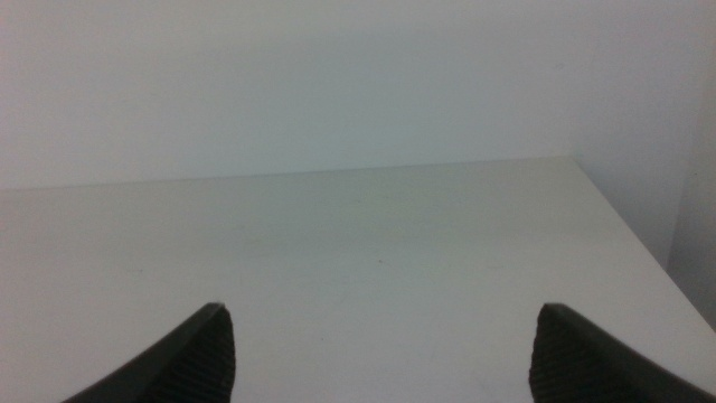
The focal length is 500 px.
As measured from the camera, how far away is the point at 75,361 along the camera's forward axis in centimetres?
37.6

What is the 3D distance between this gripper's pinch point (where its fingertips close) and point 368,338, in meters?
0.260

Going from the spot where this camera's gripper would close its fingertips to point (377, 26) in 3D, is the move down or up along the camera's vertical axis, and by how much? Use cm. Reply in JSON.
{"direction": "up", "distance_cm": 23.4}

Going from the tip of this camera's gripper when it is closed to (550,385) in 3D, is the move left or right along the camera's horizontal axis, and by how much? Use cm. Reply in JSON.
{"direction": "right", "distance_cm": 3.5}

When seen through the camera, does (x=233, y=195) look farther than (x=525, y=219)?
Yes

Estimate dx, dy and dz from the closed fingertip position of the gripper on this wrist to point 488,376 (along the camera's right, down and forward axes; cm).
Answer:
(8.2, 7.9, 20.9)

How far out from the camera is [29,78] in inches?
24.69

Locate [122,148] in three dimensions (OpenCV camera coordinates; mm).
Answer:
(-299, -73, 666)

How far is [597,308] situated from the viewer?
1.247ft

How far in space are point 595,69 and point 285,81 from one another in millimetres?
362

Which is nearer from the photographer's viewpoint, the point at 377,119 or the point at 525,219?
the point at 525,219

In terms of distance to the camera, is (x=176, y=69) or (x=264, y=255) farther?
(x=176, y=69)

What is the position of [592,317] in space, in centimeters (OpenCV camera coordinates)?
(17.7, 8.3, 37.2)

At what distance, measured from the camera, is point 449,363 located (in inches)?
13.44

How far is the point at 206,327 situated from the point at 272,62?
0.538 metres

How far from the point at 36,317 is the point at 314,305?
0.238 meters

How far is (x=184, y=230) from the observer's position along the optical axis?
554mm

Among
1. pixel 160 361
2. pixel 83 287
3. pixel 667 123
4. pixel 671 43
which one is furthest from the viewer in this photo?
pixel 667 123

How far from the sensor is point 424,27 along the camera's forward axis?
0.573m

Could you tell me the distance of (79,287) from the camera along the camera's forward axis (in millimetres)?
467

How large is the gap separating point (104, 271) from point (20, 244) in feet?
0.480

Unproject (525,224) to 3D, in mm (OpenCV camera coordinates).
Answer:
(174, 20, 503)

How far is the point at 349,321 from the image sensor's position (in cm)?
39.0

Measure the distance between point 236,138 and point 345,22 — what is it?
0.655 ft

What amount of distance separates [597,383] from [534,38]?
1.826ft

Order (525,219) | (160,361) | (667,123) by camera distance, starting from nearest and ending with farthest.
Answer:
(160,361)
(525,219)
(667,123)

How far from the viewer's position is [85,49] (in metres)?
0.605
